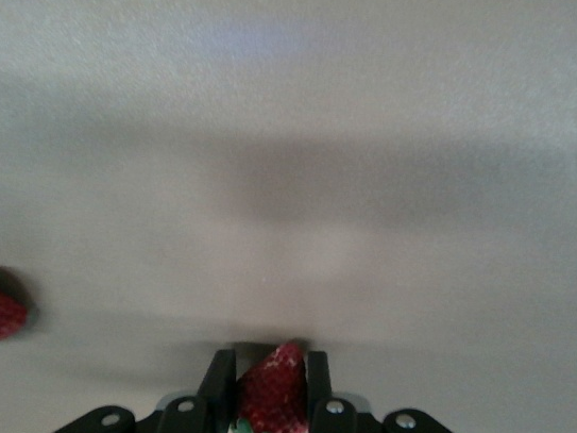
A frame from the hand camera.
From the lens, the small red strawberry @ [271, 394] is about 138 mm away.
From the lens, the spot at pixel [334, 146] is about 141 mm away.
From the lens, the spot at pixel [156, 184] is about 144 mm away.
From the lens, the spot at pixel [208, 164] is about 143 mm away.
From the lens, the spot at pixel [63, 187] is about 145 mm away.
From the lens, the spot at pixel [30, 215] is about 147 mm away.
